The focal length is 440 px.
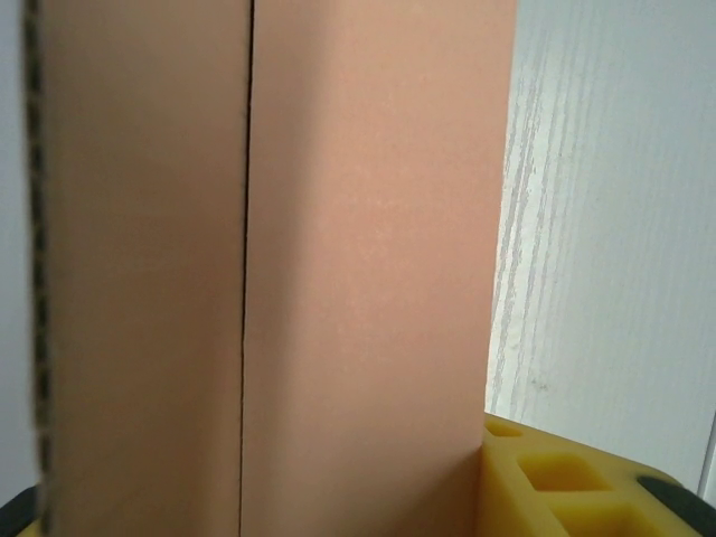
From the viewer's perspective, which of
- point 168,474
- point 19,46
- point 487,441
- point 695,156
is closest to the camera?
point 168,474

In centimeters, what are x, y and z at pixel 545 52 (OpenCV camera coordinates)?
(7.5, -8.5, 17.1)

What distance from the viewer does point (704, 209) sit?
184 mm

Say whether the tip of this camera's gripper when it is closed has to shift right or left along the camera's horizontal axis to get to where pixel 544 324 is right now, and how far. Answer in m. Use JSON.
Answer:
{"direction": "right", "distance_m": 0.076}

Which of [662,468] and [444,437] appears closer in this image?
[444,437]

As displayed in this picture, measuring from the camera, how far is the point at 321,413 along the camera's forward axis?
2.43 inches

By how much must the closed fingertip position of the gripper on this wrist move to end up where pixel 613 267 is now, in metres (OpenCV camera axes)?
(0.106, -0.035, 0.088)

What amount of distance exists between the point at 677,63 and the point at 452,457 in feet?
0.646

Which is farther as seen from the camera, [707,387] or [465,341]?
[707,387]

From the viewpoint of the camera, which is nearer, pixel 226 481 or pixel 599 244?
pixel 226 481

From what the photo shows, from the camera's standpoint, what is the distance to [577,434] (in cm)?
18.5

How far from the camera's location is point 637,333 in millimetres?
184

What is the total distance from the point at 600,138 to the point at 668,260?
6.0 centimetres

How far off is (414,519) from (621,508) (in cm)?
2.9

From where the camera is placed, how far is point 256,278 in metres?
0.057

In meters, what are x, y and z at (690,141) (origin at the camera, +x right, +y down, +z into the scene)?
(0.140, -0.053, 0.181)

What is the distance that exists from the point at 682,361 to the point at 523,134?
0.121 meters

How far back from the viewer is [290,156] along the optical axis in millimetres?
55

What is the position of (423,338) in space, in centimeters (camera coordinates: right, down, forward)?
(1.0, 1.0, 6.3)

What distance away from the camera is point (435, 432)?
2.57 inches

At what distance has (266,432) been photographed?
6.1 cm

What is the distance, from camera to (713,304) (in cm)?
18.7

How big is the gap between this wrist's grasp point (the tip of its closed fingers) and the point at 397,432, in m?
0.031

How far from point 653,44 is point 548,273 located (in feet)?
0.335

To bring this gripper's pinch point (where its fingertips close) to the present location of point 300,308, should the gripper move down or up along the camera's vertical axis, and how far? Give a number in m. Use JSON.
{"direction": "up", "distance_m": 0.029}

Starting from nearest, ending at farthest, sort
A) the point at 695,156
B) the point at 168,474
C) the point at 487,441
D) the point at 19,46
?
1. the point at 168,474
2. the point at 487,441
3. the point at 19,46
4. the point at 695,156
